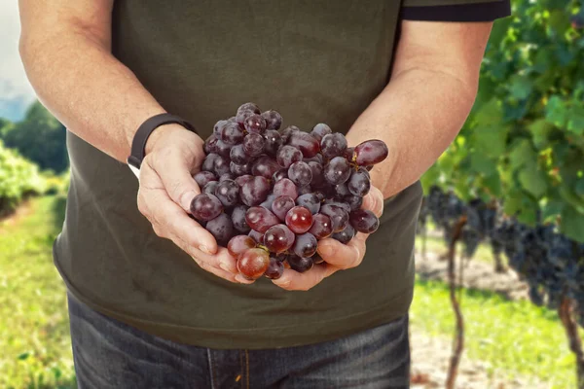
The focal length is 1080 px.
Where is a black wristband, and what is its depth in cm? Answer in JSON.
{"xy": [146, 134], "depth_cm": 104.8}
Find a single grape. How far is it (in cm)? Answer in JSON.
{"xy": [370, 153], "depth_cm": 100.2}
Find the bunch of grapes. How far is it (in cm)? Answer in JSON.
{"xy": [282, 191], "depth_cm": 95.6}
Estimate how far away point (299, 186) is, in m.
0.964
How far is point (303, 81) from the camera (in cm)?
118.0
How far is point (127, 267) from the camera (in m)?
1.200
